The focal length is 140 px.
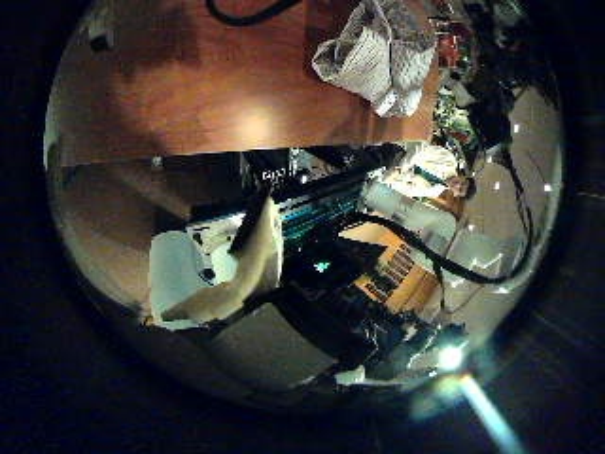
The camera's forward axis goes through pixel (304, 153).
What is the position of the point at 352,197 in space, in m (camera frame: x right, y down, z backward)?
(0.154, 0.143, -0.435)

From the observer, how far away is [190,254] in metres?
0.560

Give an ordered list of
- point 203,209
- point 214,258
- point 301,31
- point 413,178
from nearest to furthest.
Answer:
point 301,31 → point 214,258 → point 203,209 → point 413,178

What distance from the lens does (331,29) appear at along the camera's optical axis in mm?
148

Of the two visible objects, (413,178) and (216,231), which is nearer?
(216,231)

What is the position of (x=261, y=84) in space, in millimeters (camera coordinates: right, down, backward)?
(-43, -69, -131)

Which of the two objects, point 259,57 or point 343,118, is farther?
point 343,118

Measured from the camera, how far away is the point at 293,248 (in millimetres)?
350

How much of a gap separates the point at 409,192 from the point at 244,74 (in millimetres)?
1368

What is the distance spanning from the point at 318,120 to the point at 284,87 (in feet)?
0.208

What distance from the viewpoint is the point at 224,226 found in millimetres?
201

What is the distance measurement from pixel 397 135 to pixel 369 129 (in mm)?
172

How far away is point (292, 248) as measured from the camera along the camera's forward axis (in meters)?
0.344

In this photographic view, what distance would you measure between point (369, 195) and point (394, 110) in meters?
0.316

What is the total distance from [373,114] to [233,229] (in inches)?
13.10

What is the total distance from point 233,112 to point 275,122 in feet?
0.150

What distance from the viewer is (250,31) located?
0.104 m

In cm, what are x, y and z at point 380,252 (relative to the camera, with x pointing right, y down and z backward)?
(22.5, 29.3, -33.4)

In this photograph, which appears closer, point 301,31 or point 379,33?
point 379,33

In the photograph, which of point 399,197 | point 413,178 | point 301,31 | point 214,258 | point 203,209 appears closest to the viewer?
point 301,31

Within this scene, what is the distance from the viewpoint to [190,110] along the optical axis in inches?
4.01

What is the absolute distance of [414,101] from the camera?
18.9 cm

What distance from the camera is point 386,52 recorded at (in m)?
0.118
